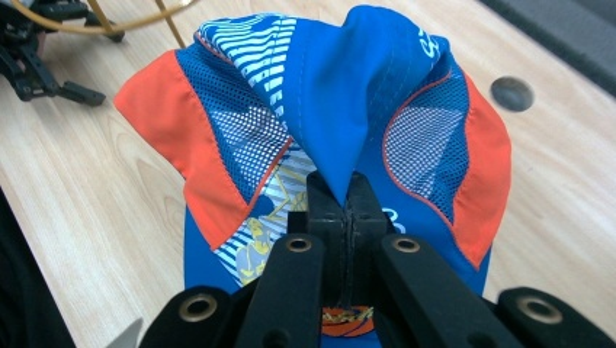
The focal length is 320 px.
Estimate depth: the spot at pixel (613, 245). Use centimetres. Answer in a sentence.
Looking through the camera, the spot at pixel (613, 245) is about 30.2 cm away.
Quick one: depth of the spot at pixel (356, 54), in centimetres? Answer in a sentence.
The distance from the camera to the spot at pixel (356, 54) comes out to 10.8 cm.
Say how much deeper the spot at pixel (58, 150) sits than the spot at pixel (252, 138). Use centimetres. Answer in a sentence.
Along the optical axis, the spot at pixel (58, 150) is offset behind the spot at pixel (252, 138) by 21.8 cm.
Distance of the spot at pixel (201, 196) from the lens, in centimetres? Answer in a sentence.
Measured from the camera, the spot at pixel (201, 196) is 13.7 cm away.
